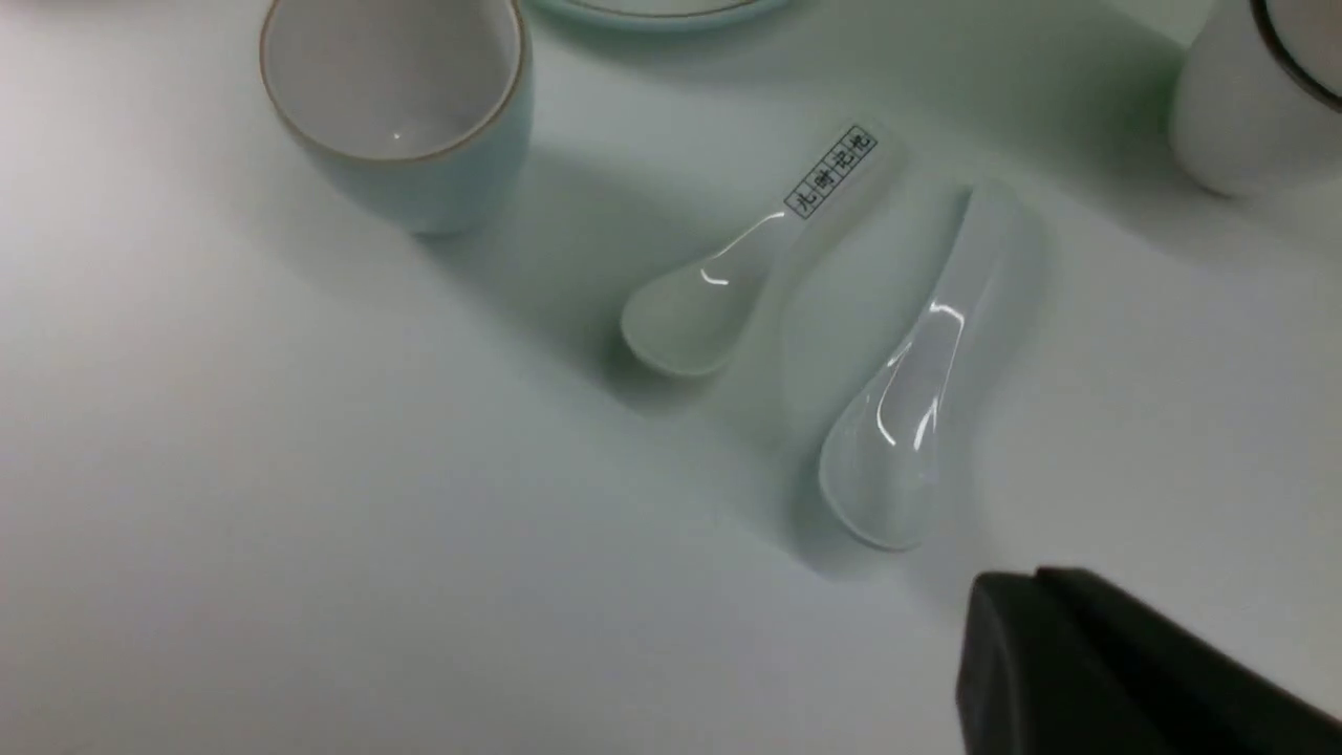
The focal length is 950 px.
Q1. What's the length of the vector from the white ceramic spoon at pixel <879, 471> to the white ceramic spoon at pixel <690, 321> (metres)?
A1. 0.080 meters

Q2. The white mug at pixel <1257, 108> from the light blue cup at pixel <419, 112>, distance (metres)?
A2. 0.274 meters

